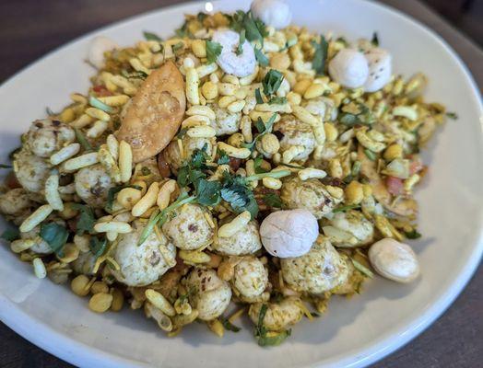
[request] Please give distance of the green herb garnish seen at (163, 216) from the cilantro leaf seen at (239, 194). Report lengths in metres. Round it. Format: JSON
[reply] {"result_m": 0.03}
[request] i need the depth for the chopped cilantro seen at (320, 55)
Report lengths in metres. Round it. Format: JSON
[reply] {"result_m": 0.28}
[request] How much distance separates the camera from the green herb garnish seen at (163, 216)? Report lengths in metres. Round it. Format: JSON
[reply] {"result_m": 0.22}
[request] The cilantro leaf seen at (239, 194) — depth? Report lengths in metres. Round it. Format: JSON
[reply] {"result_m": 0.23}
[request] For this image, determine the depth of the point at (160, 16). Report lengths in metres. Round it. Format: JSON
[reply] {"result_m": 0.34}
